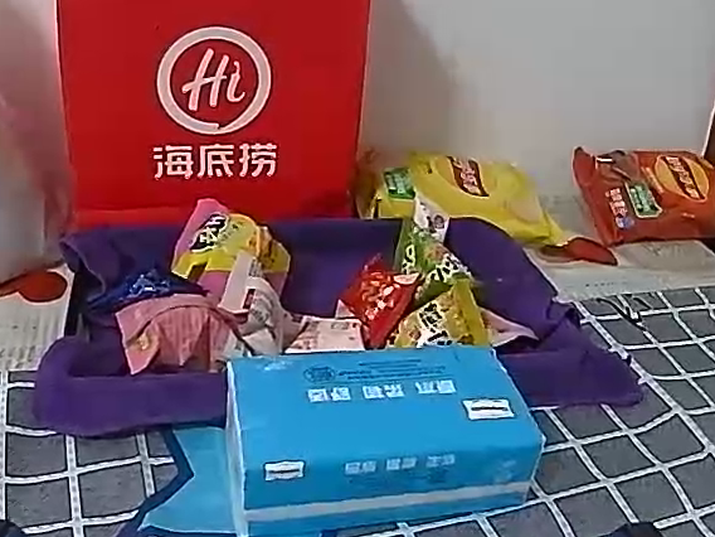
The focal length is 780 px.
**Question:** Dragging the yellow chip bag at 495,190 to the left in the image: toward the centre or away from the centre?
**Answer:** toward the centre

**Question:** Suppose I mirror this picture across its horizontal axis. Would the red bag at 208,37 then appear on the left or right?
**Answer:** left

**Question:** In the picture, is moving to the yellow chip bag at 495,190 from the centre a move away from or towards the right edge?
**Answer:** towards

